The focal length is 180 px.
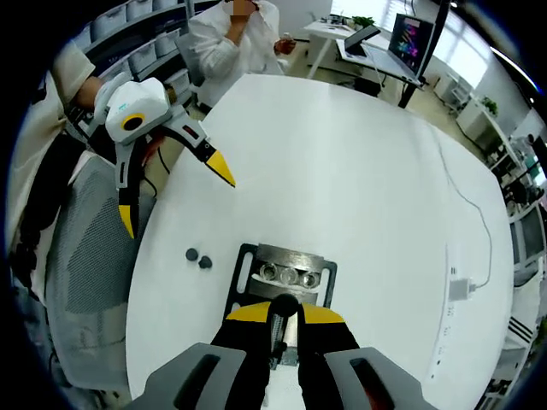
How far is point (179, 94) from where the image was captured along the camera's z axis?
129.0 cm

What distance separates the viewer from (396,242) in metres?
0.249

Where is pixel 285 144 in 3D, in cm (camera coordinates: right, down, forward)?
(0.6, -12.9, 30.9)

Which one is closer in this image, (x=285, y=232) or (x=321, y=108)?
(x=285, y=232)

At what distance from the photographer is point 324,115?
348 millimetres

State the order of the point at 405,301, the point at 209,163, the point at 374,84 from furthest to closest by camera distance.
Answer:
1. the point at 374,84
2. the point at 405,301
3. the point at 209,163

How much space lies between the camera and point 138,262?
223mm

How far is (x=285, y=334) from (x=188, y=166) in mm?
307

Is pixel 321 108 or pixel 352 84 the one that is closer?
pixel 321 108

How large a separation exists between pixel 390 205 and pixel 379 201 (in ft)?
0.077

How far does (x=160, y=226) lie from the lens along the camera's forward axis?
24.7 centimetres

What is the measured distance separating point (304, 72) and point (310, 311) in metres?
2.564

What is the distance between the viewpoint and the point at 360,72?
185.9 centimetres

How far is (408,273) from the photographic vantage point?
0.757ft

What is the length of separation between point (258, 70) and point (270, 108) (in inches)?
20.00

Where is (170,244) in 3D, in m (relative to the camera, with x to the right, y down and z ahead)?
(-0.170, 0.043, 0.237)

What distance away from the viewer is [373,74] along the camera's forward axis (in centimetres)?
171.0
